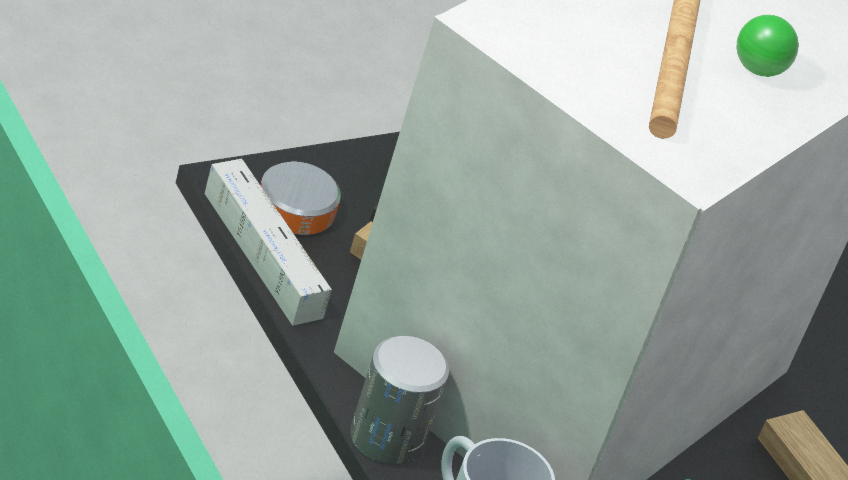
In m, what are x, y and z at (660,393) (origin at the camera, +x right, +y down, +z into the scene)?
(0.222, 0.144, 2.429)

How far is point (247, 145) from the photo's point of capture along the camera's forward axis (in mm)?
3951

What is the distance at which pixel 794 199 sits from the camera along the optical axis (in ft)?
7.835

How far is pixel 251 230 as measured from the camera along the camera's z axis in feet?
8.692

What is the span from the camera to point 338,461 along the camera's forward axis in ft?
11.500

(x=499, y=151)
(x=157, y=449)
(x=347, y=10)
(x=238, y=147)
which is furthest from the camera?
(x=347, y=10)

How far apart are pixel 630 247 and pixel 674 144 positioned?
98 millimetres

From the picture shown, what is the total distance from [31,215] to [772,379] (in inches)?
36.35

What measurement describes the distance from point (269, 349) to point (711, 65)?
139.2cm

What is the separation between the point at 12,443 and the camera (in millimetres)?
2244

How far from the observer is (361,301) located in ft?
8.327

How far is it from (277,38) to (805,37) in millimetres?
1836

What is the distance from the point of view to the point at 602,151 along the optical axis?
7.382 feet

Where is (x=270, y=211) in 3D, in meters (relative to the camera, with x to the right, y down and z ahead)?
(-0.158, -0.029, 2.666)

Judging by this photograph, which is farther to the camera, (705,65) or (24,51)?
(24,51)

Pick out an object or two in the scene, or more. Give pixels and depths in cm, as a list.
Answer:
- box (267, 242): 262.9 cm

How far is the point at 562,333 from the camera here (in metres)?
2.372

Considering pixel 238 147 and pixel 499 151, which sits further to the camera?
pixel 238 147
